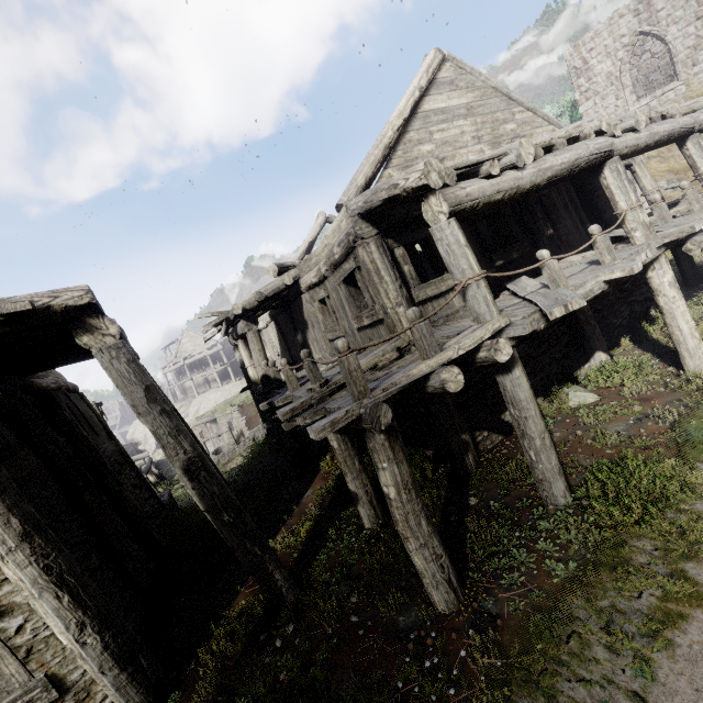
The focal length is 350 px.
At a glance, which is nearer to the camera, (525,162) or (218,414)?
(525,162)

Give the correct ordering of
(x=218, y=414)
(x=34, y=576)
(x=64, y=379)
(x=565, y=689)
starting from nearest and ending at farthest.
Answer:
(x=565, y=689) < (x=34, y=576) < (x=64, y=379) < (x=218, y=414)

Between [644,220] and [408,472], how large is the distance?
7.03 m

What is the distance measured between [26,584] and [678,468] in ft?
27.7

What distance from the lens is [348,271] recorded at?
26.2 feet

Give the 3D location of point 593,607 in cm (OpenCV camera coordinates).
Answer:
(246, 260, 357)

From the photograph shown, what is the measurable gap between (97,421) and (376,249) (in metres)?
11.5

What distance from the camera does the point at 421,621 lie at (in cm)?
436

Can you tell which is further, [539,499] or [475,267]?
[539,499]

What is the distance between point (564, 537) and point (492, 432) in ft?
10.3

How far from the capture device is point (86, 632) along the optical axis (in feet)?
14.3

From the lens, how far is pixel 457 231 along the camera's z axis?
527 cm

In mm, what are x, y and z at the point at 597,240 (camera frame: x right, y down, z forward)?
(4507, -2047, 6453)

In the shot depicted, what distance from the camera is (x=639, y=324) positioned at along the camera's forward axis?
10.2 meters

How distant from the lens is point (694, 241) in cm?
789

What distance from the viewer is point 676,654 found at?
117 inches

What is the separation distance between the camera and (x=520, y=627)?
3.84 meters

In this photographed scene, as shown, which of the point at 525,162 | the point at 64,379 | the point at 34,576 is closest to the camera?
the point at 34,576

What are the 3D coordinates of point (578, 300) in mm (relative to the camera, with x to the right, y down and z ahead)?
(3103, -699, 4809)

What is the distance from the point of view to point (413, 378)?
4328mm

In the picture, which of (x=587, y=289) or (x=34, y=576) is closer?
(x=34, y=576)

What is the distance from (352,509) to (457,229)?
586 cm

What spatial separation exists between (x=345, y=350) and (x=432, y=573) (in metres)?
2.93
